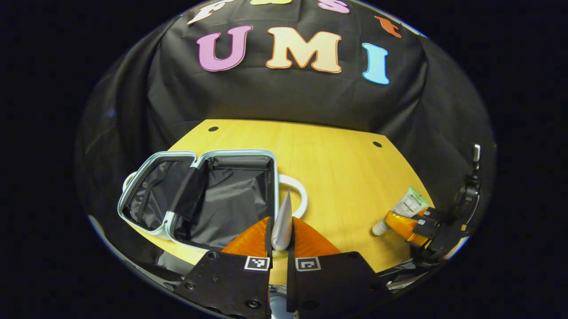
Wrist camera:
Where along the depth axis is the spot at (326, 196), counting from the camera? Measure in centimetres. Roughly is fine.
36 cm

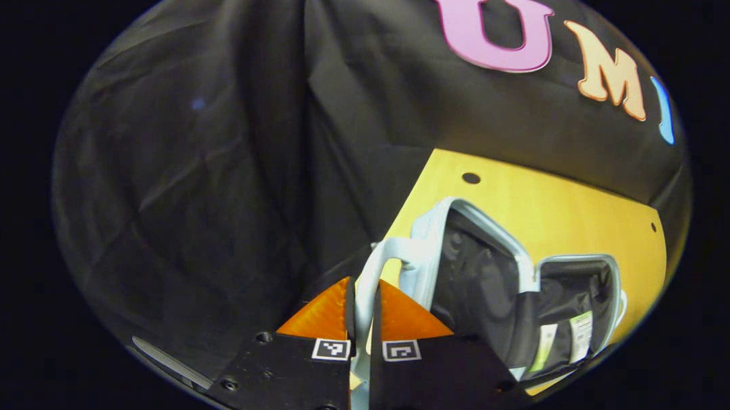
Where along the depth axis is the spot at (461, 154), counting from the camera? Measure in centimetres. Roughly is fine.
70 cm

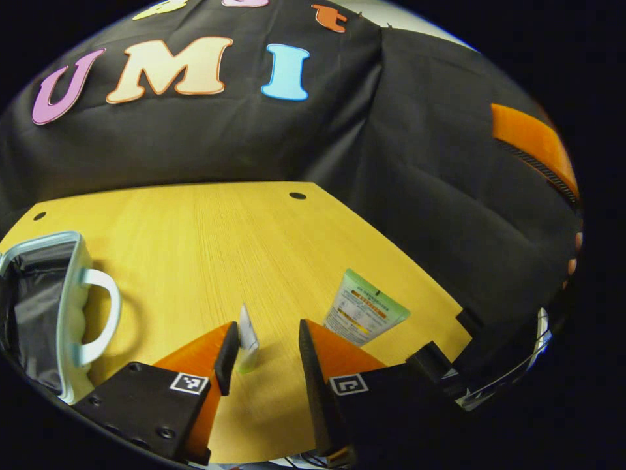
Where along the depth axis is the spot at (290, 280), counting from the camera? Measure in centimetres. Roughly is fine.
31 cm

